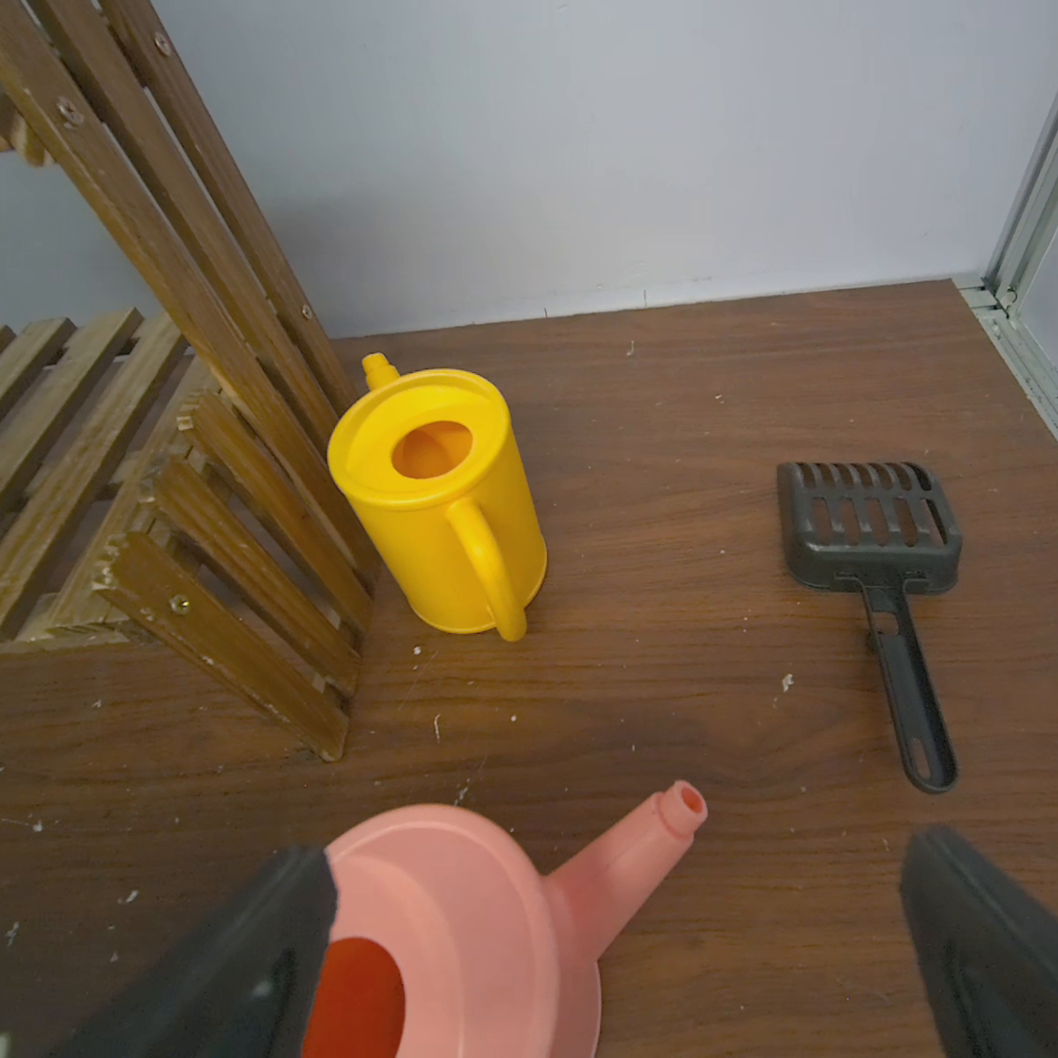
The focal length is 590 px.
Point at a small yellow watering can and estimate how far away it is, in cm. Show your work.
Position in the image: (443, 453)
Edge pixels: (402, 376), (472, 632)
Apparent size = √((472 − 402)² + (632 − 376)²) = 265 px
Real size ≈ 14.6 cm
Distance = focal length × real size ÷ apparent size = 590 × 14.6 ÷ 265 = 32.5 cm
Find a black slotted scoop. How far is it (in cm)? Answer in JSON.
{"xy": [873, 538], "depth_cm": 33.8}
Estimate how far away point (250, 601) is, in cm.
27.6
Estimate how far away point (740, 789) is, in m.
0.304
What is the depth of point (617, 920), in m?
0.191
